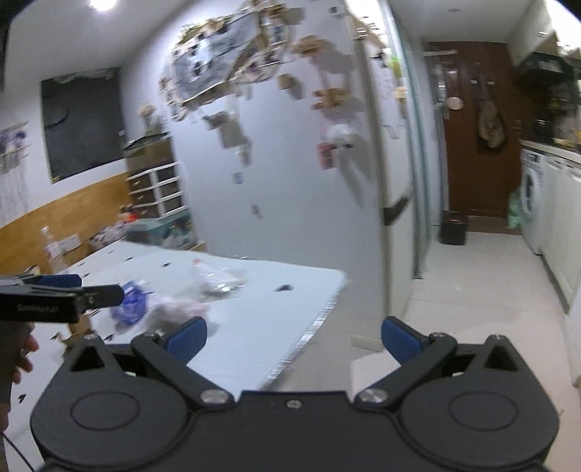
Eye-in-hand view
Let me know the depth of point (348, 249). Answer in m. Its depth is about 1.089 m.
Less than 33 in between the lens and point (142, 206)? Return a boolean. false
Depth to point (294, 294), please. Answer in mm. Somewhere near 462 mm.
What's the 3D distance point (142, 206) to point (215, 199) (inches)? Around 19.2 in, point to point.
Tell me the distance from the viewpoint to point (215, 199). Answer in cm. That's 138.4 cm.
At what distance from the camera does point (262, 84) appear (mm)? It's 954 mm away.
